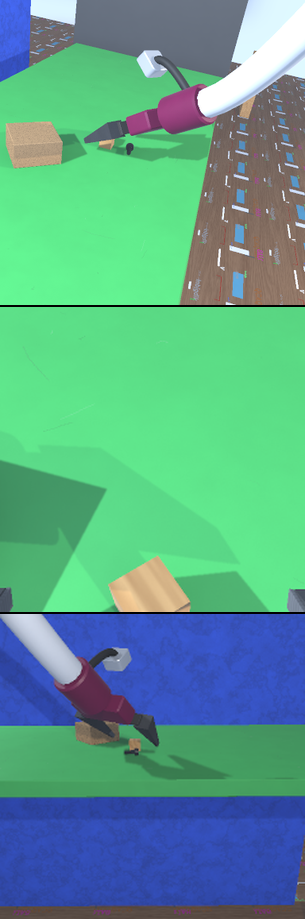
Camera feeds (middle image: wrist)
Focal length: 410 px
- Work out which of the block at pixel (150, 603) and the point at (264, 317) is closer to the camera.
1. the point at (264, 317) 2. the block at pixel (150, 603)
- 2
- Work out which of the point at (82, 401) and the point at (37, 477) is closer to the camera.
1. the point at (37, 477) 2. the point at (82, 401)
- 1
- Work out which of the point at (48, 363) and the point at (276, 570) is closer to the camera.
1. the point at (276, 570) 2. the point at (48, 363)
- 1
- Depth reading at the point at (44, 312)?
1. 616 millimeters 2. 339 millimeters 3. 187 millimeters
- 2
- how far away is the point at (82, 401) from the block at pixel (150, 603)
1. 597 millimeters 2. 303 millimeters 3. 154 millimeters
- 3
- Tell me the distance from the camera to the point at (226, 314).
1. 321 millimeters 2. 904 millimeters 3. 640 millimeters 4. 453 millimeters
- 1
